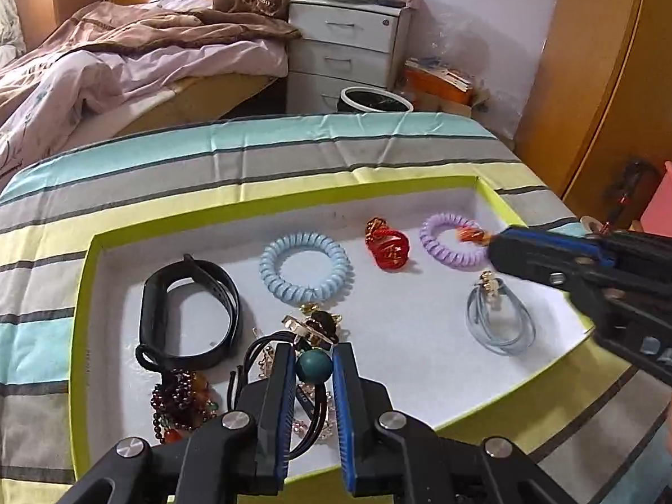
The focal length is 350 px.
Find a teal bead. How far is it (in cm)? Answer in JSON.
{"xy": [315, 363], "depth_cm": 11.6}
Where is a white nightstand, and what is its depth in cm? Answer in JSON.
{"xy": [349, 44], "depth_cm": 101.7}
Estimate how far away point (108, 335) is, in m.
0.165
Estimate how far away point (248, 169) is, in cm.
28.0
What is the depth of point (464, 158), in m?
0.327
